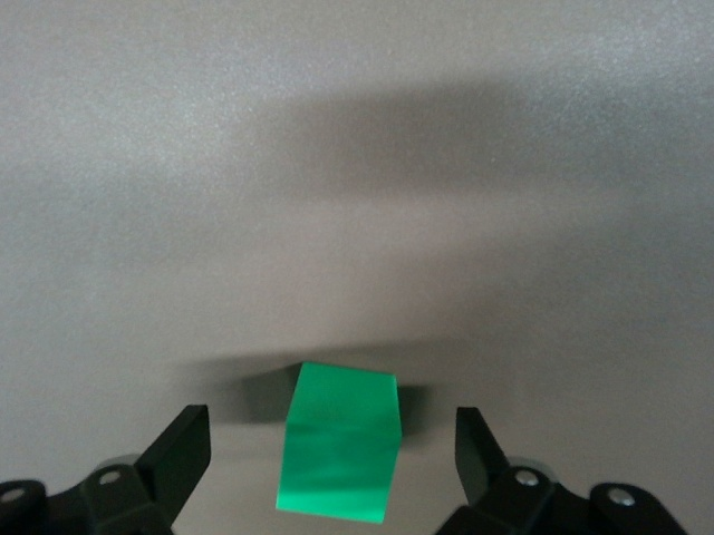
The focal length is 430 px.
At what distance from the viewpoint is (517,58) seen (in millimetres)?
121

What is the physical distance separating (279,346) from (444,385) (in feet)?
0.196

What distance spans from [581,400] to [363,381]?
0.256ft

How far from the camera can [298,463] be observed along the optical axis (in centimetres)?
12.9

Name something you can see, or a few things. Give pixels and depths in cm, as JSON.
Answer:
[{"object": "green cube", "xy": [340, 455], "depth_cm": 12.8}]

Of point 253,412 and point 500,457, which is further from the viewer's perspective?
point 253,412

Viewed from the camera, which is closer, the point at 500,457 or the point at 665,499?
the point at 500,457

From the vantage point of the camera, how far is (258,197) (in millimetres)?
136

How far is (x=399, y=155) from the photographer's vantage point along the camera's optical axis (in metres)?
0.131

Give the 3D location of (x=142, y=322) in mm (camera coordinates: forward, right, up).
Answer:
(150, -76, -18)

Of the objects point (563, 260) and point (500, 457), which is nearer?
point (500, 457)

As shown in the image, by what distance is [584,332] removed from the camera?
0.145 m

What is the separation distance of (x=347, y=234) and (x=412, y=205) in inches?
0.88

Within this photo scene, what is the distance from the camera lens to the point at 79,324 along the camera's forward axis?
0.497 ft

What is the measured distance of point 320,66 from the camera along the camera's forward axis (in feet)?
0.408

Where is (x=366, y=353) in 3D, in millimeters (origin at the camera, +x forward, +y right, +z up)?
(150, 2, -28)

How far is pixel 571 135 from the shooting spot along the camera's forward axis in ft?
0.416

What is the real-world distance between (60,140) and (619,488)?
0.593 ft
